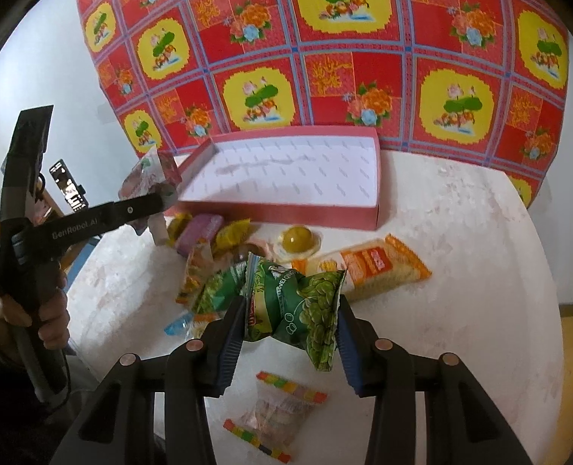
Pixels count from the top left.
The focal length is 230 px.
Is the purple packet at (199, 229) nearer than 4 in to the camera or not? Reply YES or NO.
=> NO
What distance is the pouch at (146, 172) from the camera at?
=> Depth: 18.5 cm.
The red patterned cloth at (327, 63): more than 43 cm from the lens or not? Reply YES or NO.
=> NO
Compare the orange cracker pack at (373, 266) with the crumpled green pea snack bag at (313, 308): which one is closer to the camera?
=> The crumpled green pea snack bag is in front.
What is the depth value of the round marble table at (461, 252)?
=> It's about 17.1 cm away.
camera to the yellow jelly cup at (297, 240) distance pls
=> Estimated at 20.2 cm.
